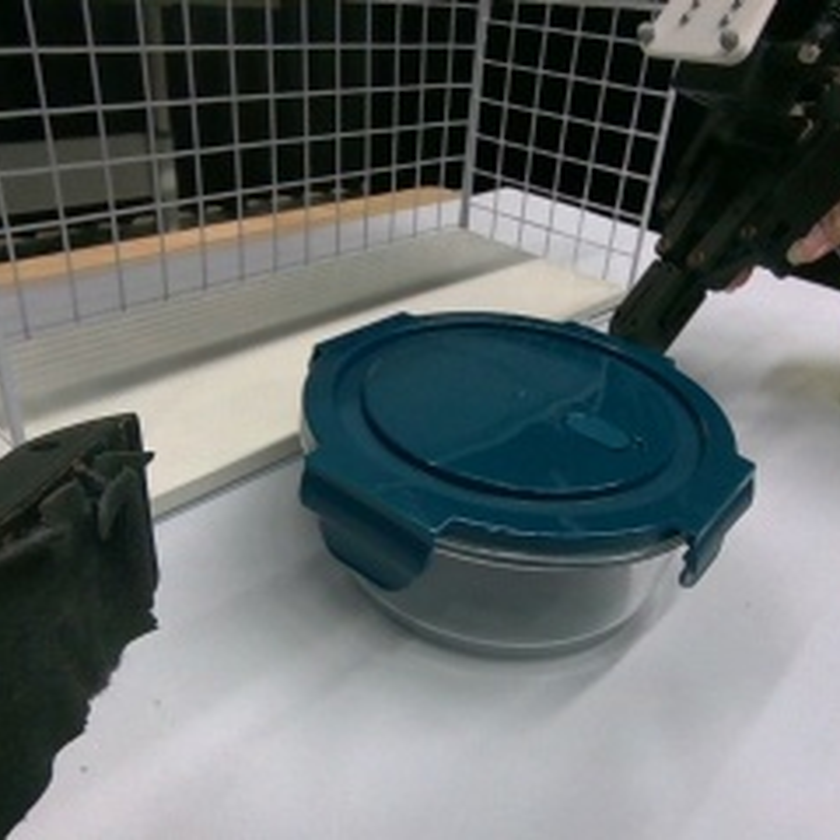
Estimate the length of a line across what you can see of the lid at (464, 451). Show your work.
Real span ≈ 14.0 cm
Opposite edges: (309, 451), (733, 451)
Span in pixels = 733 - 309 = 424 px
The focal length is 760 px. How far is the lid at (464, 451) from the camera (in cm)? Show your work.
Depth = focal length × real span / span in pixels = 760 × 14.0 / 424 = 25.1 cm
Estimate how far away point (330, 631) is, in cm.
25.5
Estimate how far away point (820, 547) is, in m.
0.322
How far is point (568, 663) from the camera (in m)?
0.254
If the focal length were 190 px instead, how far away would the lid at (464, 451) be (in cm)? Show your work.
Depth = focal length × real span / span in pixels = 190 × 14.0 / 424 = 6.3 cm
